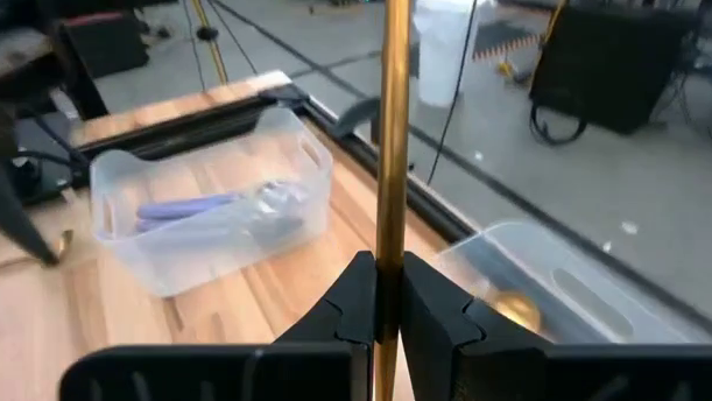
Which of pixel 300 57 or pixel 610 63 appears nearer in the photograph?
pixel 610 63

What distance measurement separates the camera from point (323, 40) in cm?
311.4

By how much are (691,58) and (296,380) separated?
286.8cm

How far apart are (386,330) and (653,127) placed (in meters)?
2.52

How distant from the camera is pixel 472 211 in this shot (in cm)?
155.1

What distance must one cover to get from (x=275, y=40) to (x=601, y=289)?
3327 millimetres

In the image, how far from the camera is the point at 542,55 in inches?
77.58

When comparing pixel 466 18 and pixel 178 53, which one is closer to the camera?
pixel 466 18

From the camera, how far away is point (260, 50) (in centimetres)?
293.6

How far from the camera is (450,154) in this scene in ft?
6.11

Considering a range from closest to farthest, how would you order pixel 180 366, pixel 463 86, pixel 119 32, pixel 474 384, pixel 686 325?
1. pixel 180 366
2. pixel 474 384
3. pixel 686 325
4. pixel 463 86
5. pixel 119 32

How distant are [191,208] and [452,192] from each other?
4.527 feet

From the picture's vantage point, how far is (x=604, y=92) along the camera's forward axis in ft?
6.15

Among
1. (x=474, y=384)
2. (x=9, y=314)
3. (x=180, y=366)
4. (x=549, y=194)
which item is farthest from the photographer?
(x=549, y=194)

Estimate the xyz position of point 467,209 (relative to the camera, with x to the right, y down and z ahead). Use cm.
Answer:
(46.0, 3.6, 156.4)

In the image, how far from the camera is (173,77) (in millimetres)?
2597

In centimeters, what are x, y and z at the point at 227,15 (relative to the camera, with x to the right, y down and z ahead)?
(-127.6, -183.8, 375.3)

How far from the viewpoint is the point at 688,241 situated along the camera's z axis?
1422 mm

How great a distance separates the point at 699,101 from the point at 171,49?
11.885ft

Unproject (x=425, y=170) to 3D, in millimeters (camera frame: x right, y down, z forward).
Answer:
(323, -137, 1760)

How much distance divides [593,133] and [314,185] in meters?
2.11

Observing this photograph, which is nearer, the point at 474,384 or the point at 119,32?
the point at 474,384

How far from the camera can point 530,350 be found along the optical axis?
4.4 centimetres
